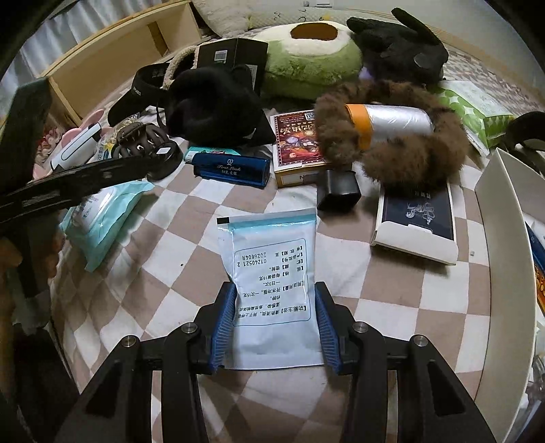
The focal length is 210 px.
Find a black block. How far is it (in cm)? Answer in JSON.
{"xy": [338, 191], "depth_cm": 12.2}
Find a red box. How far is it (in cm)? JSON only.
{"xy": [296, 143], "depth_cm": 15.6}
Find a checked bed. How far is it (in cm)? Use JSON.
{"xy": [177, 245], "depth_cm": 14.9}
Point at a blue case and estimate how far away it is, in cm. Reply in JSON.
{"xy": [232, 169], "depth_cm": 16.5}
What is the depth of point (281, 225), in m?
0.127
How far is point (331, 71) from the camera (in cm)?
15.9
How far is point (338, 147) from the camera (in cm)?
12.2
